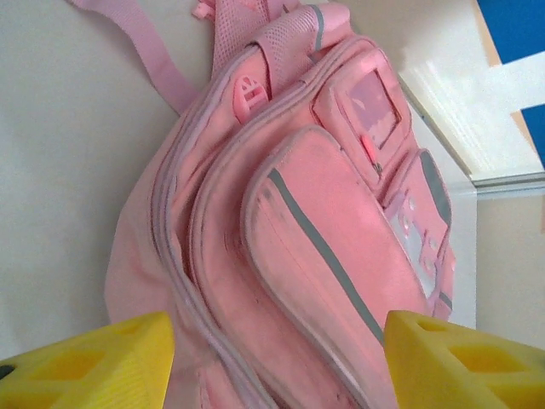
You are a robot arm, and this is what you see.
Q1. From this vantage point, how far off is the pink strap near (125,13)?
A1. It's about 9.0 inches away.

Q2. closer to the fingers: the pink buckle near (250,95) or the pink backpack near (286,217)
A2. The pink backpack is nearest.

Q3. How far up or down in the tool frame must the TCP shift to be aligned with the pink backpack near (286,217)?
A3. Shift 1.2 inches down.

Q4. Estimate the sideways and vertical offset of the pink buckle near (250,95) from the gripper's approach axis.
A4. Move 0.8 inches left and 1.3 inches up.

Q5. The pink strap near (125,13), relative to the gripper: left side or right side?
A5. The answer is left.

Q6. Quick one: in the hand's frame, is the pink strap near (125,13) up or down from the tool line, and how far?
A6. I'd say 3.4 inches up.

